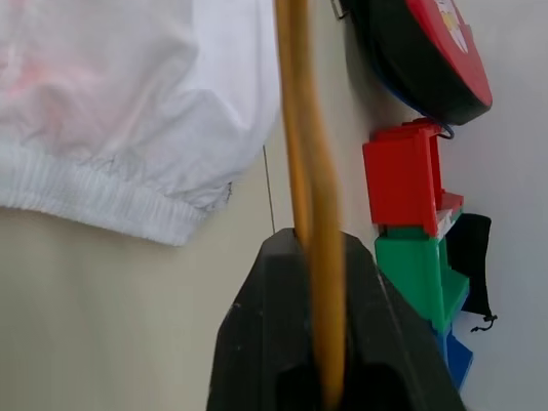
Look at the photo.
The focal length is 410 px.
**Tell me how far into the scene the spot at pixel (439, 0) sits, measured from the camera.
[A] 34.6 inches [B] 16.6 inches**
[B] 16.6 inches

**Measure how far the spot at pixel (439, 0) and the spot at pixel (441, 9) are from each other. (Unit: inches)**
0.5 inches

**Work out how far the spot at pixel (441, 9) is from the camera's viewpoint.
[A] 25.4 inches [B] 16.4 inches**
[B] 16.4 inches

**How far back from the lens is the spot at pixel (420, 270)?
[A] 32.7 inches [B] 18.5 inches [C] 10.4 inches**
[B] 18.5 inches

